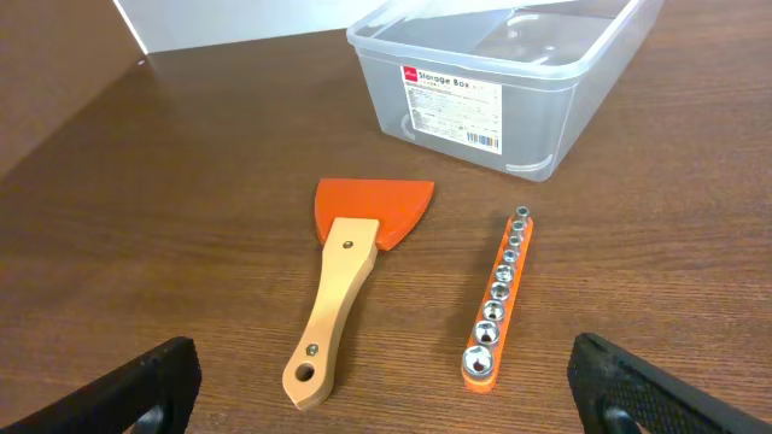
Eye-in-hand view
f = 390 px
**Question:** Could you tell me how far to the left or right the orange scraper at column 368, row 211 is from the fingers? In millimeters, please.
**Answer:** Should be 14 millimeters left.

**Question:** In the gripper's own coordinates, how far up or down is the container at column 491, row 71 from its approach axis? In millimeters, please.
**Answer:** The gripper should go 47 millimeters up.

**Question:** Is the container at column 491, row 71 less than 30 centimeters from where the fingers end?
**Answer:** Yes

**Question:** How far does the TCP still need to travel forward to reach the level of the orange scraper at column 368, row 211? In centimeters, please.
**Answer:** I'd say 19.7 centimeters.

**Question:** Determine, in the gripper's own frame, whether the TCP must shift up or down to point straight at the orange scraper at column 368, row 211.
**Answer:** You'd move down.

